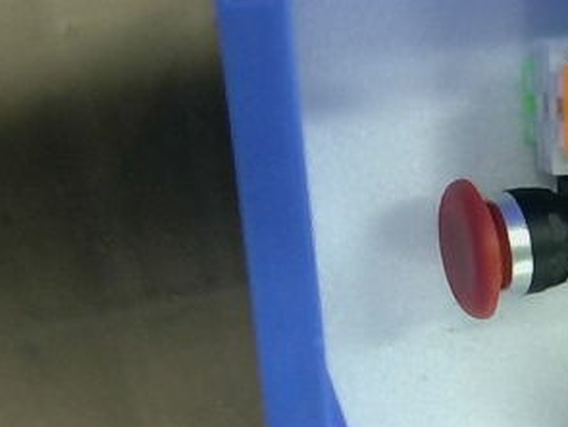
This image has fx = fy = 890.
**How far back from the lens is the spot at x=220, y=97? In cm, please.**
I'd estimate 27.7 centimeters.

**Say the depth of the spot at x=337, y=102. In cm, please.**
The spot at x=337, y=102 sits about 27.7 centimeters away.

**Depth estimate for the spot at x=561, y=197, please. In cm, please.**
Maybe 25.9 centimeters.

